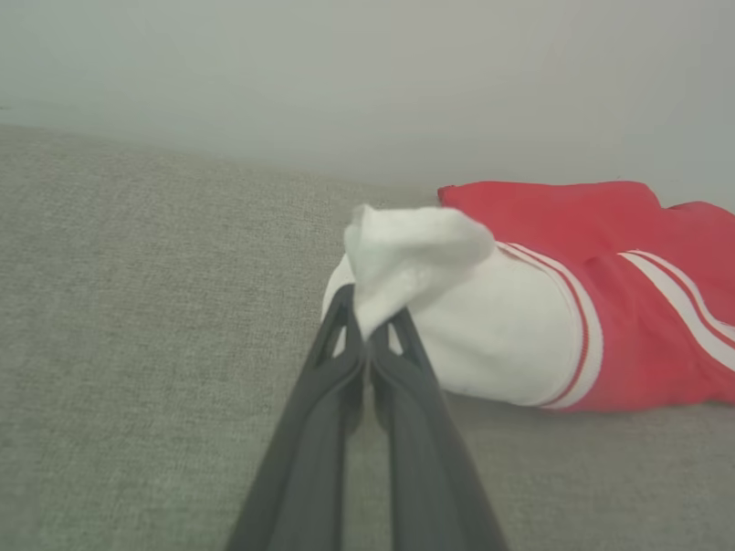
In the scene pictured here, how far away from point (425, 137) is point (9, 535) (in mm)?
420

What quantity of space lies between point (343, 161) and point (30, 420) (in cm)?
37.4

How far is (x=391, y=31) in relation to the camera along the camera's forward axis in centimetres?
38.2

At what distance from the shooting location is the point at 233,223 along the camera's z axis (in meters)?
0.239

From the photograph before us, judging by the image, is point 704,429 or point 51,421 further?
point 704,429

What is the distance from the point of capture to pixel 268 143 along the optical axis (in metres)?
0.456

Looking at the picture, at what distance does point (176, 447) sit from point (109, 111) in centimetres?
40.9

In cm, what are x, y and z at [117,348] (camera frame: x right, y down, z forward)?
(-9.3, 2.7, 16.8)

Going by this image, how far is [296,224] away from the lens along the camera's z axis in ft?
0.822

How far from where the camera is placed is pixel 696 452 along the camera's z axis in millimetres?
188

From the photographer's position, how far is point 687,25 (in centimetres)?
37.0

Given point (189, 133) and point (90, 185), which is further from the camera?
point (189, 133)

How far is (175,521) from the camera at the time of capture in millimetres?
131

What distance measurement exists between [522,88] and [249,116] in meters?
0.265

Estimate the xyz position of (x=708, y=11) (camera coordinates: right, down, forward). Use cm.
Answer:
(29.9, -23.3, 36.2)

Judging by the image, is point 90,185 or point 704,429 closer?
point 704,429

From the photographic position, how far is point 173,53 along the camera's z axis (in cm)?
39.8

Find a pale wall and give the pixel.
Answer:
(392, 40)
